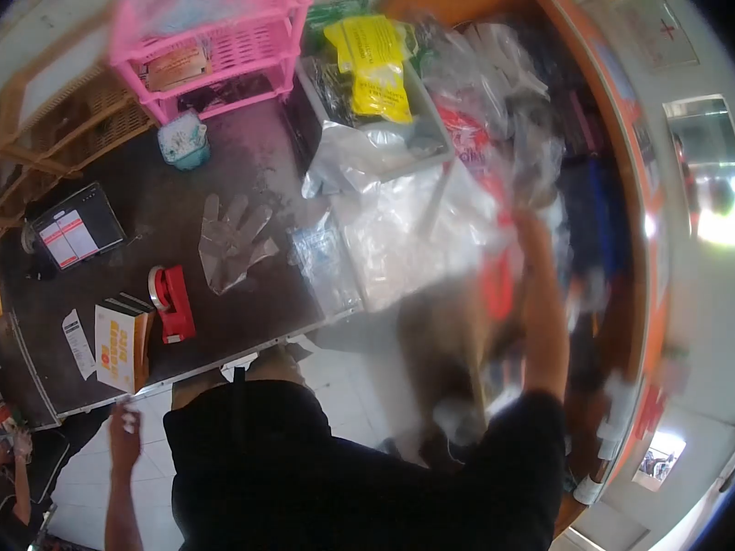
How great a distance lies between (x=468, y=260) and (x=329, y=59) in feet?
2.046

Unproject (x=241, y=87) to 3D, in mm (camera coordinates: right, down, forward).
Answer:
(-289, -442, 505)

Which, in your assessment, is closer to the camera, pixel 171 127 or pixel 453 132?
pixel 171 127

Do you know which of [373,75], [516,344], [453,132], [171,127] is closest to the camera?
[171,127]

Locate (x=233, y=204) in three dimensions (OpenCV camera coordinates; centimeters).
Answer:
(-29.0, -15.6, 55.7)

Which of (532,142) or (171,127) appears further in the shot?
(532,142)

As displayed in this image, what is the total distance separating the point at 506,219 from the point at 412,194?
1.046 ft

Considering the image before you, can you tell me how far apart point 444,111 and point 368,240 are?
40.8cm

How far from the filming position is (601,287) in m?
0.812

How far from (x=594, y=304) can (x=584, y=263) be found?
0.169m

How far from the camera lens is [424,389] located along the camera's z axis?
1.681 meters

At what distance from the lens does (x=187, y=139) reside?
0.418 metres

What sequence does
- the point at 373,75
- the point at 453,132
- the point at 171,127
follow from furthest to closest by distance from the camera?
the point at 453,132 → the point at 373,75 → the point at 171,127

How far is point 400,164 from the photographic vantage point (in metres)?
0.589

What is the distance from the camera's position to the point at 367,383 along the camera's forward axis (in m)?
1.474

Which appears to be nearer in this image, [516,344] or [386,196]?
[386,196]

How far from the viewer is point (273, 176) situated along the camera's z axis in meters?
0.576

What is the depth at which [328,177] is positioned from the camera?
0.553 m

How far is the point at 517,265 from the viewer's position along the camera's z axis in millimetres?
794

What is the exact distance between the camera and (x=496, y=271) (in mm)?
762

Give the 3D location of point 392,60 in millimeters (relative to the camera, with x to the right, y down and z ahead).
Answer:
(66, -492, 511)

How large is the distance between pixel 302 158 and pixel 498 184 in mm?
545

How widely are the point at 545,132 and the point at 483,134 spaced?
0.240 metres
